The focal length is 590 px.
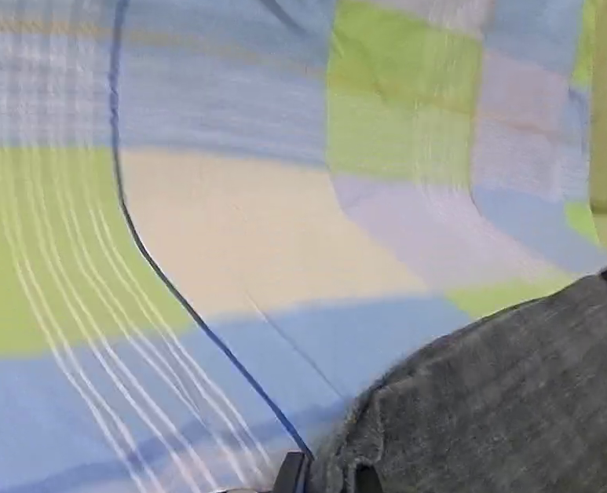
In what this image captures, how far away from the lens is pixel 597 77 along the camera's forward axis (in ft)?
2.11

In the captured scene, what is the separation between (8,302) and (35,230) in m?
0.05

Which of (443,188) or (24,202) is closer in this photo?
(24,202)

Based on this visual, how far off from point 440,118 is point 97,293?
36.0cm

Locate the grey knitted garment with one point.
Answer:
(568, 386)

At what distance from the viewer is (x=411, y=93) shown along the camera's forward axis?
0.49m

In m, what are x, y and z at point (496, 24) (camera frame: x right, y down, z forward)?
(0.181, -0.219, 0.516)

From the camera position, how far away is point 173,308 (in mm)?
274

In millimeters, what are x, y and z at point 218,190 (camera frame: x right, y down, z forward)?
(-54, -37, 374)

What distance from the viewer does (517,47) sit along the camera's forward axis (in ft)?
1.77

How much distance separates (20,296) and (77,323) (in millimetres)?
34

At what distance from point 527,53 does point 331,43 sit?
23.7 centimetres

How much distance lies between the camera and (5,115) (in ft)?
0.95

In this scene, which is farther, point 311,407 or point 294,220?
point 294,220

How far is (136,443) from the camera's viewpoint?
0.19 m

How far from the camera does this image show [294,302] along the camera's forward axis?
0.31 metres

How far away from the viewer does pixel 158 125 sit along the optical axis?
0.36 metres
